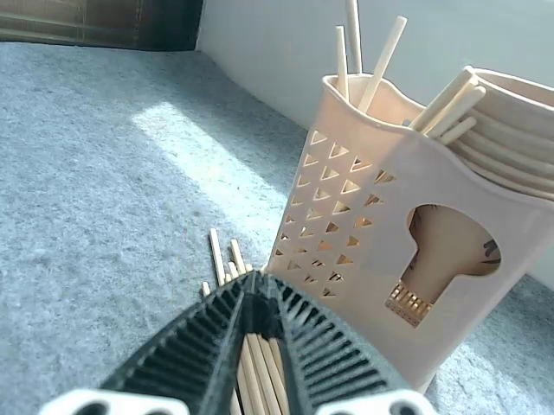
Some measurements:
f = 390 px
Hey, which is nearer the camera, pixel x=434, y=140 or the cream basket at x=363, y=217?
=> pixel x=434, y=140
is pixel x=516, y=303 closer than 20cm to the camera
Return a boolean.
=> false
How far from the camera would you say pixel x=449, y=140 is in cm? A rough figure will do.
=> 18cm
what is distance between pixel x=312, y=317 and the cream basket at x=363, y=217
(Unit: cm) A rough figure will do.
=> 13cm
quick check: pixel x=320, y=248 or pixel x=312, y=391 closer to cam?
=> pixel x=312, y=391
